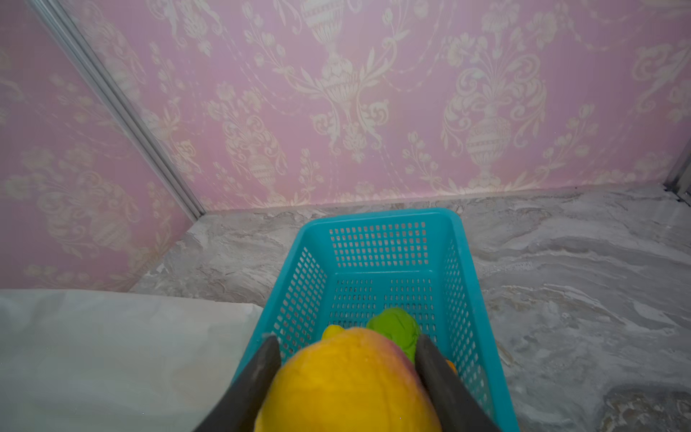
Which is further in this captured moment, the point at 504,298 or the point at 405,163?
the point at 405,163

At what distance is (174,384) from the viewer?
0.754 ft

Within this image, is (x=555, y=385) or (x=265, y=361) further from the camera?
(x=555, y=385)

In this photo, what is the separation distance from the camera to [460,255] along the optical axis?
0.999ft

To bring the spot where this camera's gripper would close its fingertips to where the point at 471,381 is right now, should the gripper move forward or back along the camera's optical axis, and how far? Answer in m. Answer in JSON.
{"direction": "forward", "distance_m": 0.147}

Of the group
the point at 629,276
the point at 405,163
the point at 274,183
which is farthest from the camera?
the point at 274,183

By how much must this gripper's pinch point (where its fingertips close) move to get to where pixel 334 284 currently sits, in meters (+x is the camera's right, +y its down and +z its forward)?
(-0.022, 0.078, 0.355)

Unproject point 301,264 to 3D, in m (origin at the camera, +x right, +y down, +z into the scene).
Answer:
(-0.075, 0.082, 0.394)

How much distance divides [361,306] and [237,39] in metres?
0.541

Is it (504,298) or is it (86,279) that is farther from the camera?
(86,279)

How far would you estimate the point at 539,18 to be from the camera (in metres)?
0.369

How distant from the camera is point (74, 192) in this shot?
0.566 m

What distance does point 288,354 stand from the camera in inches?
12.78

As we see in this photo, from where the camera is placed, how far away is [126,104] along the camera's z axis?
0.645 meters

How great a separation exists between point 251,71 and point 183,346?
1.626 feet

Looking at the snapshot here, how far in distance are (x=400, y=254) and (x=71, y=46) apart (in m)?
0.850

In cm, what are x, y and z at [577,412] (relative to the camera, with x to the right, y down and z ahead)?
(23.9, 19.6, 25.1)

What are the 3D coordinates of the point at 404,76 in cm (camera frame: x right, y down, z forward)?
(10.8, -23.7, 45.8)

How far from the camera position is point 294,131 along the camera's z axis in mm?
583

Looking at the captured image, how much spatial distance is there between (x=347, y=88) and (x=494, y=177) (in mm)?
363

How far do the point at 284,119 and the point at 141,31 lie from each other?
1.137 ft

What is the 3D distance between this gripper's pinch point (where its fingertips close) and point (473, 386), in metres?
0.218

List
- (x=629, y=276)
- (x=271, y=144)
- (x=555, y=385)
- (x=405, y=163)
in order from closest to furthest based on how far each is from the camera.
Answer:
(x=555, y=385), (x=629, y=276), (x=405, y=163), (x=271, y=144)

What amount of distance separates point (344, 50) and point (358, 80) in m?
0.054

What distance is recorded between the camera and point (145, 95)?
625 mm

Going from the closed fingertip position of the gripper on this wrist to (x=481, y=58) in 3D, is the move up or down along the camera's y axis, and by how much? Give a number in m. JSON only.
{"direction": "up", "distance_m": 0.294}

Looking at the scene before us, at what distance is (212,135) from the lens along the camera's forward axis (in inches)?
25.53
